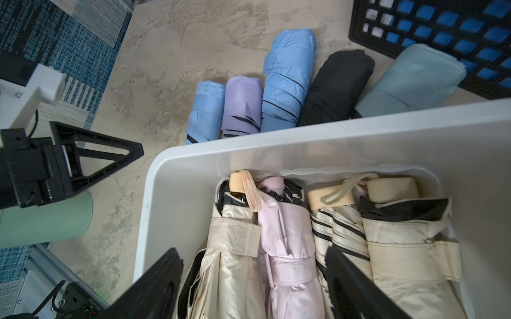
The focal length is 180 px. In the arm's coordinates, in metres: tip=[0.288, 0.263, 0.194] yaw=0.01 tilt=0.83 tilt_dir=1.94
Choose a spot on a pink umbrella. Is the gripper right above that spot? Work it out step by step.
Pink umbrella: pixel (287, 235)
Where the gripper would land: (290, 239)
Error right in the image ≈ -0.003 m
Error up in the image ≈ 0.003 m
Image right, in the arm's axes = (cos(yaw), sin(yaw)) = (cos(0.01), sin(0.01)) = (1.000, 0.010)
Image up, in the arm's axes = (-sin(yaw), cos(yaw)) = (-0.010, 1.000)
Move = error right · image right + error up · image up = -0.003 · (1.000, 0.010) + 0.003 · (-0.010, 1.000) = (-0.003, 0.003) m
Target = tip + move = (0.288, 0.263) + (-0.003, 0.003) = (0.285, 0.266) m
Length of the move = √((-0.003)² + 0.003²) = 0.004 m
Lined up (within 0.02 m)? 0.004 < 0.02, so yes
